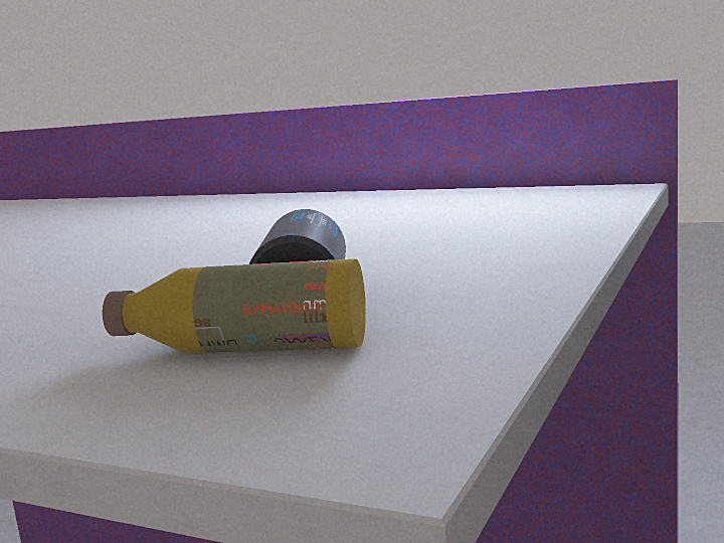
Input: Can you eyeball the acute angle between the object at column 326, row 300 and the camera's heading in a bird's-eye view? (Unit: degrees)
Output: 80
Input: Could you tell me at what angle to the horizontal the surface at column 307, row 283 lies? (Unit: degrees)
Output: 45
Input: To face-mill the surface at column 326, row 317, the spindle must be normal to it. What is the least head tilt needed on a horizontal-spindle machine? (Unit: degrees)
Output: 1
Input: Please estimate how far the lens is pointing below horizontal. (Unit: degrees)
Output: 13
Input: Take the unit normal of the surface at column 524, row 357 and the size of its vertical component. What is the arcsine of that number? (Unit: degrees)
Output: 90
